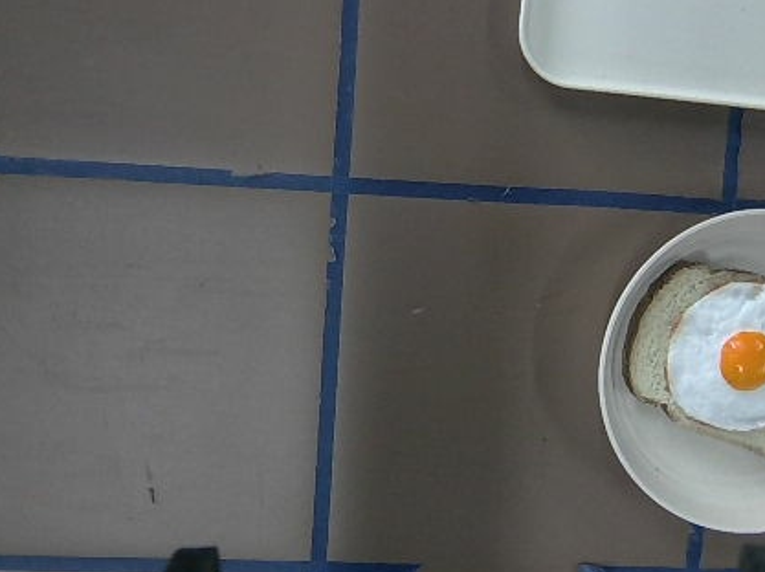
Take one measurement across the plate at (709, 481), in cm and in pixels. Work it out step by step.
Real size ~ 20.0 cm
Edge pixels: (755, 209), (755, 532)
Size in pixels = 532 - 209 = 323 px
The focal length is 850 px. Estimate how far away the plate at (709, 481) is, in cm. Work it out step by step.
Distance from the camera = focal length * real size / size in pixels = 850 * 20.0 / 323 = 52.6 cm
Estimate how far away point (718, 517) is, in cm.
52.6
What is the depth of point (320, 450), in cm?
52.3
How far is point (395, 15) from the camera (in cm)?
50.2
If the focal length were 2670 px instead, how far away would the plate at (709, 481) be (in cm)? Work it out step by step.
Distance from the camera = focal length * real size / size in pixels = 2670 * 20.0 / 323 = 165.3 cm
